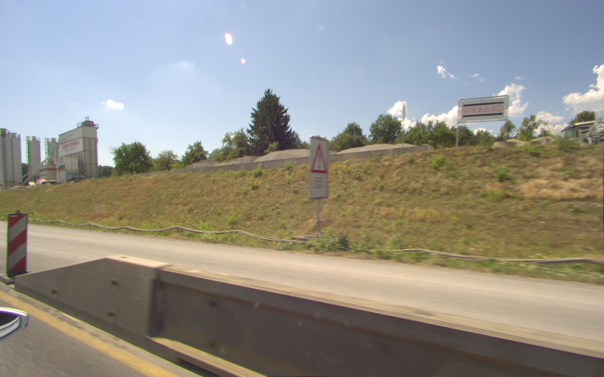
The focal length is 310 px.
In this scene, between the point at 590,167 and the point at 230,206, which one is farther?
the point at 230,206

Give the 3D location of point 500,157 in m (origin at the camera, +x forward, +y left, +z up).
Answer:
(13.35, -8.59, 1.52)

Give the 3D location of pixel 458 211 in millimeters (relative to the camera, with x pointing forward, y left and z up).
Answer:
(11167, -5652, -611)

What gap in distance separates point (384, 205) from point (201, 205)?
10959 mm

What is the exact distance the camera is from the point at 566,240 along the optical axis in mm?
8607

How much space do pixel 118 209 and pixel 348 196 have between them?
1715cm

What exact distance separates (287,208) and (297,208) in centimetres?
55

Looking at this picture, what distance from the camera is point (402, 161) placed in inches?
604

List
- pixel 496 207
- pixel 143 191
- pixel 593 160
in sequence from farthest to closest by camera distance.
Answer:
1. pixel 143 191
2. pixel 593 160
3. pixel 496 207

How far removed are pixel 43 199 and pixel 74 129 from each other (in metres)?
58.0

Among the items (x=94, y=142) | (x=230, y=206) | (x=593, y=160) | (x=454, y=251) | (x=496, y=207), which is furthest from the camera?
(x=94, y=142)

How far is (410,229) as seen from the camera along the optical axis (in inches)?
430

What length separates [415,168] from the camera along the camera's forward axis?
14454 millimetres

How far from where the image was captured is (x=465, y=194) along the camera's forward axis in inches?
469

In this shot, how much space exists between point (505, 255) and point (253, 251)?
6.96 metres

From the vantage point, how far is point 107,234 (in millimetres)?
13111

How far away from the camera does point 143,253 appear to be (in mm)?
8547

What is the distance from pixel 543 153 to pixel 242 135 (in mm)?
69829

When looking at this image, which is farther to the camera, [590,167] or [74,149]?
[74,149]

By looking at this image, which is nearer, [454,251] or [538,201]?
[454,251]

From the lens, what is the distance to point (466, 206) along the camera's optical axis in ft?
37.1

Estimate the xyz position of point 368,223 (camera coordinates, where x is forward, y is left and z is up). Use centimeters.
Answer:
(1192, -256, -108)

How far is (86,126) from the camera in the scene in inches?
2946
